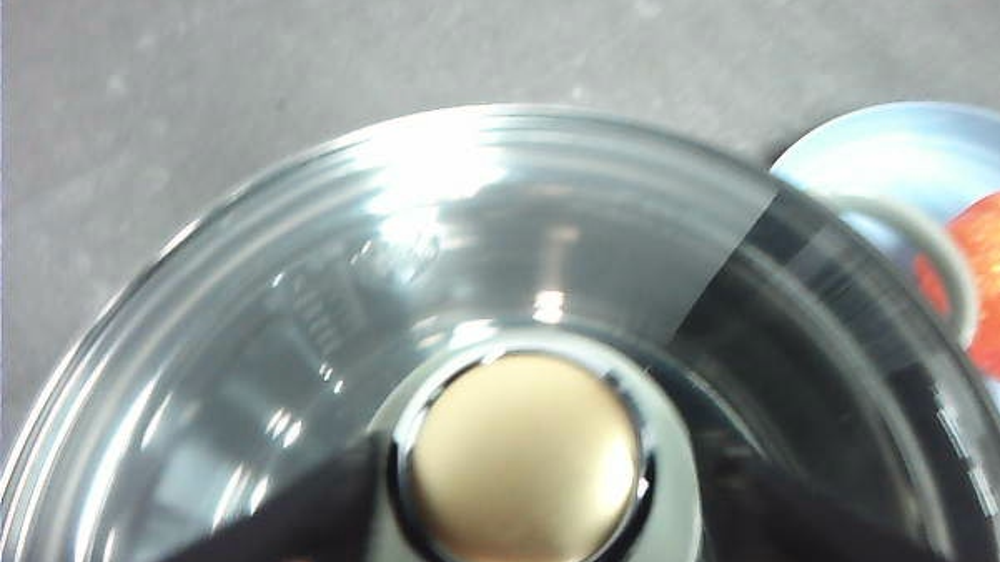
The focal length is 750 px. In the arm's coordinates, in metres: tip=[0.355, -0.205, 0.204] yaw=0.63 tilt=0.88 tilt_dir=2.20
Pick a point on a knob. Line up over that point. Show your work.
Knob: at (523, 469)
Going straight down, the gripper lands at: (544, 454)
Offset right in the picture ≈ -0.004 m
Offset up in the picture ≈ -0.005 m
Picture right, in the arm's axes = (cos(yaw), sin(yaw)) = (cos(0.63), sin(0.63)) = (0.808, 0.589)
Picture up, in the arm's axes = (-sin(yaw), cos(yaw)) = (-0.589, 0.808)
Move = offset right × picture right + offset up × picture up = -0.004 × (0.808, 0.589) + (-0.005) × (-0.589, 0.808) = (0.000, -0.006) m
Goal = tip + move = (0.355, -0.205) + (0.000, -0.006) = (0.355, -0.211) m
Length of the move = √(0.000² + (-0.006)²) = 0.006 m
Already lined up (within 0.02 m)? 0.006 < 0.02, so yes
